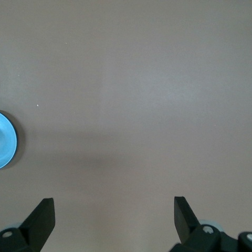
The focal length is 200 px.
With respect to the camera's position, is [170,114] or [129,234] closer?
[170,114]

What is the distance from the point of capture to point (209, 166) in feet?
2.119

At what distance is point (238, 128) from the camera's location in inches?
24.86

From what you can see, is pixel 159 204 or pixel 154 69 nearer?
pixel 154 69

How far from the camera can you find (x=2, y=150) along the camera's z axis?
641 mm

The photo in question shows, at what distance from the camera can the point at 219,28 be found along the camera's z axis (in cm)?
60.1

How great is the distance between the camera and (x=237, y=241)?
0.100 metres

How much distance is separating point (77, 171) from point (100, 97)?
0.248 metres

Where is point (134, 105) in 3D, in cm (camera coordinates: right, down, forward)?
(2.7, -6.3, 63.0)

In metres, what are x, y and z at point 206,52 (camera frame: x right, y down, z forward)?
(0.242, -0.222, 0.609)

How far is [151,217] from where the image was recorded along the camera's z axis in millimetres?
668

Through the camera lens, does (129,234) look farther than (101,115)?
Yes

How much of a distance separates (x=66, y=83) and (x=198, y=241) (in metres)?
0.603

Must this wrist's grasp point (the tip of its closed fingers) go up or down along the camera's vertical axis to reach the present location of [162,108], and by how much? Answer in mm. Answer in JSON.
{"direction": "up", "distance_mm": 113}

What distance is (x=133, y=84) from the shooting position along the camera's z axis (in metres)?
0.623

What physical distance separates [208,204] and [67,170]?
474 mm

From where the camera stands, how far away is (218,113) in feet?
2.060

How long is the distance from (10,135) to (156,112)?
45.9 centimetres

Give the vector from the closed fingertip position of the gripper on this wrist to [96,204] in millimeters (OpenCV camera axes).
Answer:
(-86, 198, 502)

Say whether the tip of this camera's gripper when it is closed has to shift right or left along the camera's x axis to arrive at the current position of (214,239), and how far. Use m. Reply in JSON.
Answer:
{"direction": "right", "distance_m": 0.052}

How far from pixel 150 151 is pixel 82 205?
0.285 meters

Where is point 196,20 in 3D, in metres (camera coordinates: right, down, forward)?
(0.211, -0.314, 0.600)

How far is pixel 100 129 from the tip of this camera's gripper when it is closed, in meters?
0.484

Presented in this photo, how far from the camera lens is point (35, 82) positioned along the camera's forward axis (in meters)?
0.628
